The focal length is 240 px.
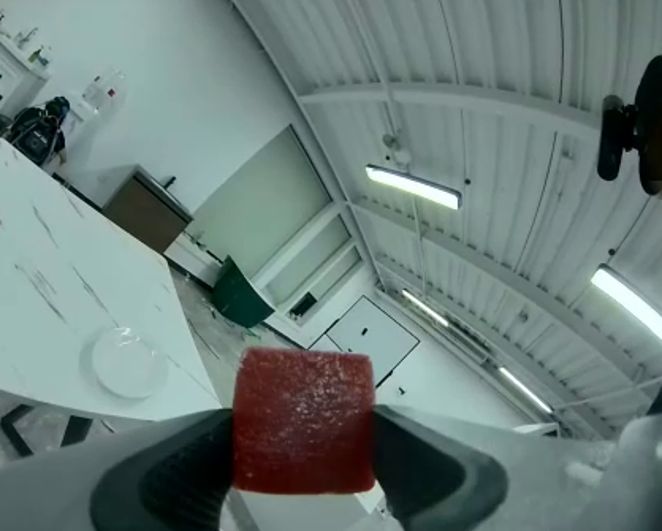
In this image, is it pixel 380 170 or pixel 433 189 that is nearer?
pixel 433 189

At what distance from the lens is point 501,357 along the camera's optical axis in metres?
3.785

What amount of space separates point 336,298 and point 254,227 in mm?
2292

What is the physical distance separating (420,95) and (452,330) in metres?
4.210

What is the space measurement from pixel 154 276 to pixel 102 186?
2483 millimetres

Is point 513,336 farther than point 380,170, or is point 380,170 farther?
point 513,336

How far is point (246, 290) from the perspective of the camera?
3062mm

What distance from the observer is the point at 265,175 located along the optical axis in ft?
10.668

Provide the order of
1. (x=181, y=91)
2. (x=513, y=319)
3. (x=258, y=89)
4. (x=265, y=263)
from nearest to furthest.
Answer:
(x=181, y=91)
(x=258, y=89)
(x=513, y=319)
(x=265, y=263)

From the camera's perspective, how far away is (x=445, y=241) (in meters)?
3.043

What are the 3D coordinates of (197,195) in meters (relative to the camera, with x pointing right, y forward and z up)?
(-1.648, 2.679, 0.913)

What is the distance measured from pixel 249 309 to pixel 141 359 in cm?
310.8

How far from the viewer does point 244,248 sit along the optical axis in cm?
358.7

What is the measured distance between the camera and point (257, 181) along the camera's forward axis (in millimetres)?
3220

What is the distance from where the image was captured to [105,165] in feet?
5.964

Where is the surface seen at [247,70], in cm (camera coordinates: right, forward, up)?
(-90.3, 234.9, 235.5)

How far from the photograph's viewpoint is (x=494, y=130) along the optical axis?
5.307ft

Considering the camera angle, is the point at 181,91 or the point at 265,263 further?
the point at 265,263

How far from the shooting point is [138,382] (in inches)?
10.49

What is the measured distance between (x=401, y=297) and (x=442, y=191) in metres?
3.384

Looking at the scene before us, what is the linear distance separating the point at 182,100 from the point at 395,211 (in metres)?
3.135

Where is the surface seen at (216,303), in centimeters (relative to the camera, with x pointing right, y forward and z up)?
(-160.9, 307.6, -52.1)

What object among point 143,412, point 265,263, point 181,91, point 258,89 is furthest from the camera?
point 265,263
